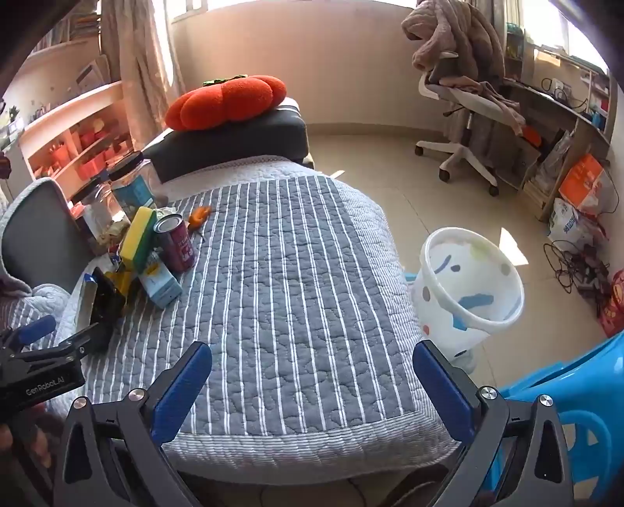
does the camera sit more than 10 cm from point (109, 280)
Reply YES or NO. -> YES
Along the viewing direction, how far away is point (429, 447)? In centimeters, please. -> The depth is 21.2 cm.
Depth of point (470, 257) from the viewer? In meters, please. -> Approximately 0.369 m.
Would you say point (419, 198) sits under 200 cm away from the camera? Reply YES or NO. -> YES
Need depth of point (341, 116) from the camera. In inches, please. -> Maybe 55.5 in.
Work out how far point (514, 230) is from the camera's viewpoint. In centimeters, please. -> 82.9 cm.
